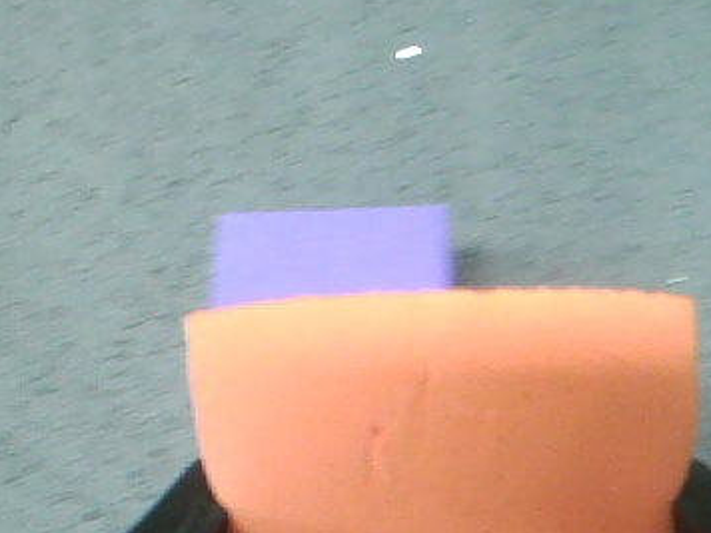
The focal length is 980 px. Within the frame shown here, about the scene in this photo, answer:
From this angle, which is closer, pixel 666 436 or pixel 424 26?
pixel 666 436

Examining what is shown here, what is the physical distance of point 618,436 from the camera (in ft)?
0.34

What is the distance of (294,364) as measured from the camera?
107mm

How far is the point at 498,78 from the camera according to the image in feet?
1.15

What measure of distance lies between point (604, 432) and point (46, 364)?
24.8cm

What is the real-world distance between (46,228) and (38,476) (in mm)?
88

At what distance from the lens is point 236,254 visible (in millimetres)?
257

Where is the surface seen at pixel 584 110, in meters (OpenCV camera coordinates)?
(0.079, -0.054, 0.337)

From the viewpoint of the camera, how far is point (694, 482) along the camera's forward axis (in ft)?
0.33

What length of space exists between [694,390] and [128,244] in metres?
0.26

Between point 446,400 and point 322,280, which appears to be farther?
point 322,280

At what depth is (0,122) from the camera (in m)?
0.37

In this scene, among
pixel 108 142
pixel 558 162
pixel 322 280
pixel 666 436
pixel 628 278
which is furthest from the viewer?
pixel 108 142

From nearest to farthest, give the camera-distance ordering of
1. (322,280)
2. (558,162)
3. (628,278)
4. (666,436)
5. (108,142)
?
1. (666,436)
2. (322,280)
3. (628,278)
4. (558,162)
5. (108,142)

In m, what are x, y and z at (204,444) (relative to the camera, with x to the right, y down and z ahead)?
(-0.016, 0.019, 0.105)

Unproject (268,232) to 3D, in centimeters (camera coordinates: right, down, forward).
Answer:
(-2.2, -0.9, 25.8)

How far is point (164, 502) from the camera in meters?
0.10

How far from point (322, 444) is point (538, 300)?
0.095 ft

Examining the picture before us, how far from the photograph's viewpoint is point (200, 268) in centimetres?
32.7

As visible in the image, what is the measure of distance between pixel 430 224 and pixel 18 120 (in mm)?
187

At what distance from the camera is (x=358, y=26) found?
0.37 metres

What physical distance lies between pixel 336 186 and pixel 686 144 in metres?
0.12

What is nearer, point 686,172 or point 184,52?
point 686,172
